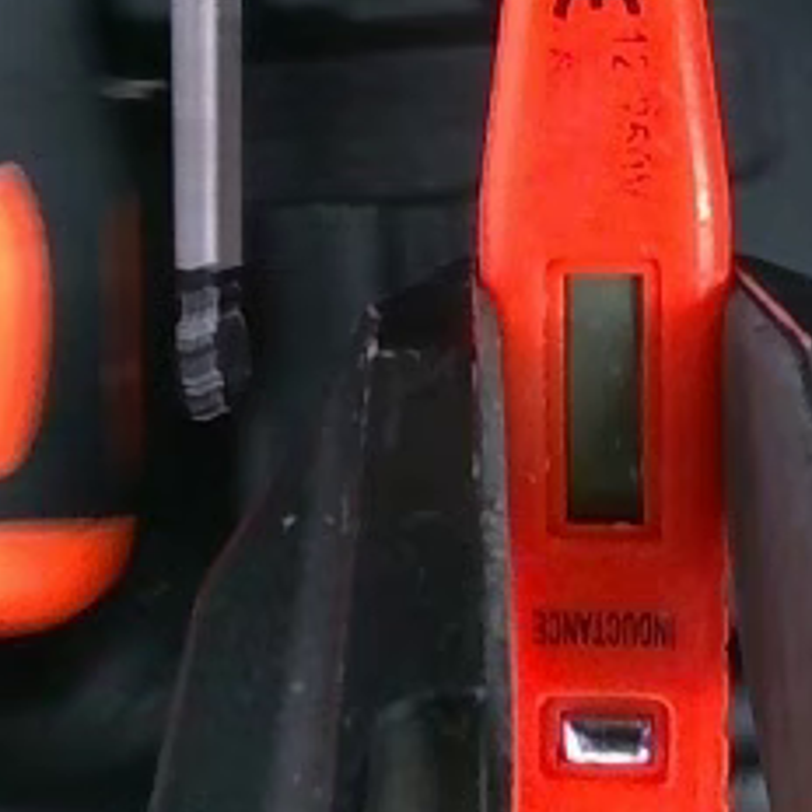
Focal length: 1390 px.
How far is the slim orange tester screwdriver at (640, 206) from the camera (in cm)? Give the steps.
Actual size ≈ 1.7 cm
Endpoints: (481, 206), (729, 206)
Size in pixels = 729 − 481 = 248 px
Depth = focal length × actual size ÷ size in pixels = 1390 × 1.7 ÷ 248 = 9.5 cm
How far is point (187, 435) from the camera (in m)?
0.138
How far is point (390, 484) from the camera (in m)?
0.071
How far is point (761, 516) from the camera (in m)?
0.085
